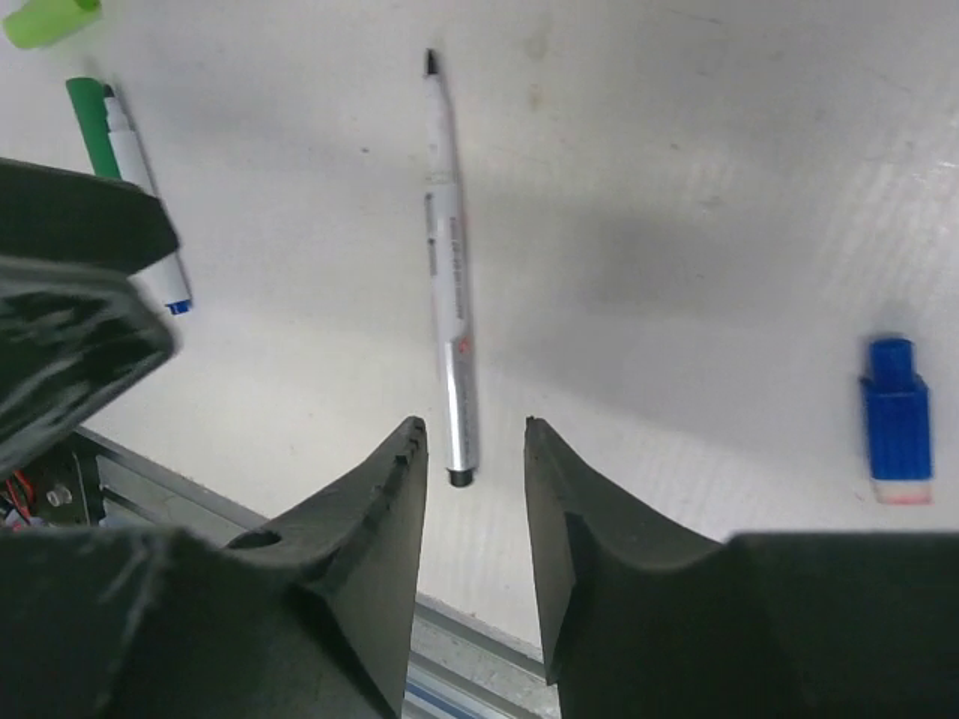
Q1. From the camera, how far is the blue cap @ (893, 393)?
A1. 13.5 centimeters.

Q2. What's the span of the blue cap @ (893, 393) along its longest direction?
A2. 3.4 centimeters.

